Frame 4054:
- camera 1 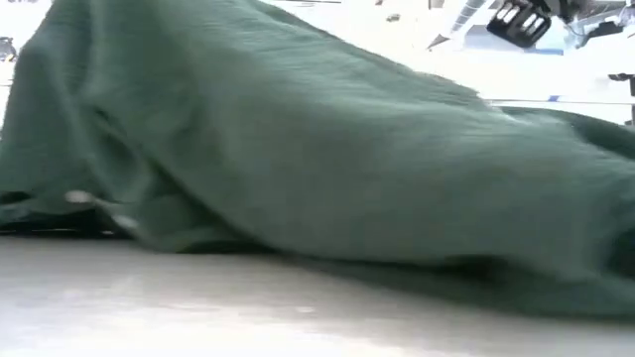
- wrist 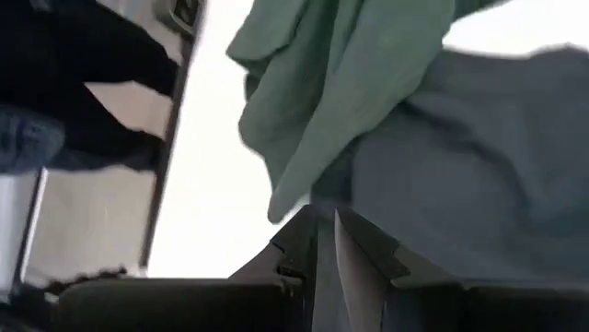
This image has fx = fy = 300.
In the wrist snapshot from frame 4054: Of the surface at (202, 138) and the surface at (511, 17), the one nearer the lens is the surface at (511, 17).
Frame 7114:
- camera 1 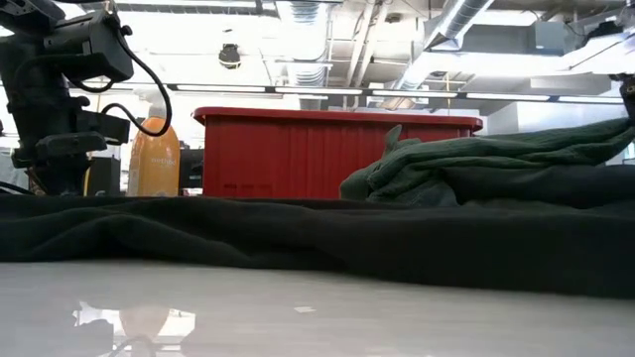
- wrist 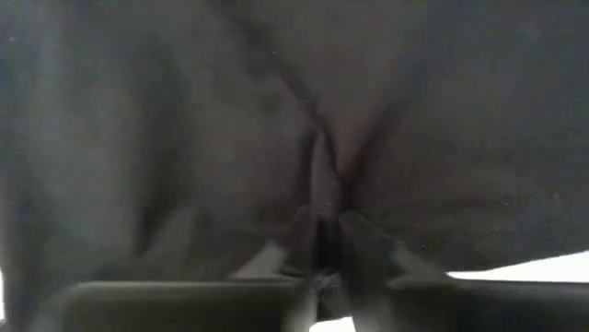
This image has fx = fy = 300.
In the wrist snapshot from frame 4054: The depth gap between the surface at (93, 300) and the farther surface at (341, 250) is 0.061 m.
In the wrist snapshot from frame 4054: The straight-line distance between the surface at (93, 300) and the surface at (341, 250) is 0.073 m.
